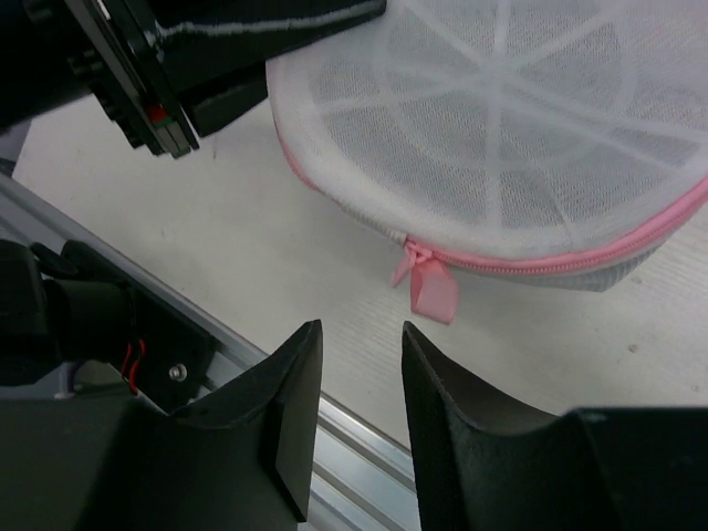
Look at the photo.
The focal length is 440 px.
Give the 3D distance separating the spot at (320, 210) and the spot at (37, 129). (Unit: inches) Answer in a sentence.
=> The vector from the spot at (320, 210) to the spot at (37, 129) has a length of 14.6 in.
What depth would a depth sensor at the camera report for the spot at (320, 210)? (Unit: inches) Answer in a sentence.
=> The range from the camera to the spot at (320, 210) is 12.2 in.
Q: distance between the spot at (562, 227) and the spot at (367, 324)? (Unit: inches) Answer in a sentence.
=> The estimated distance from the spot at (367, 324) to the spot at (562, 227) is 7.2 in.
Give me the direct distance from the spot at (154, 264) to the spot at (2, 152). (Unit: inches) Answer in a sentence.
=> The direct distance between the spot at (154, 264) and the spot at (2, 152) works out to 11.7 in.
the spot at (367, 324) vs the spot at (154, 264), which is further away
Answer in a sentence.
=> From the camera's viewpoint, the farther of the spot at (367, 324) and the spot at (154, 264) is the spot at (154, 264).
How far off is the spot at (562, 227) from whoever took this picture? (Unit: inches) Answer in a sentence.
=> The spot at (562, 227) is at a depth of 4.7 in.
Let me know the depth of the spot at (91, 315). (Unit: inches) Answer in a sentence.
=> The distance from the camera to the spot at (91, 315) is 12.4 in.
